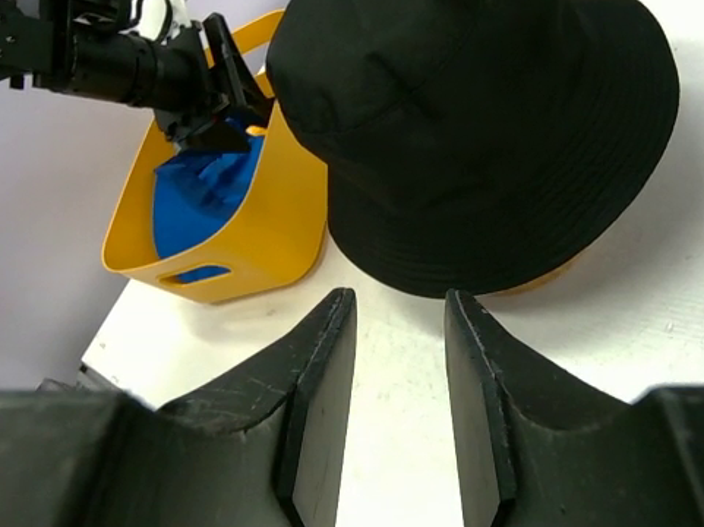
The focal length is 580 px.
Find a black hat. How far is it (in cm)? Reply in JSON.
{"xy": [486, 111], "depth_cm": 28.9}
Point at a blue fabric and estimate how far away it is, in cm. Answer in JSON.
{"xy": [201, 188], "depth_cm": 64.2}
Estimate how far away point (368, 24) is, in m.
0.285
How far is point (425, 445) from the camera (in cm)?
41.0
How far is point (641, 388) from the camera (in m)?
0.351
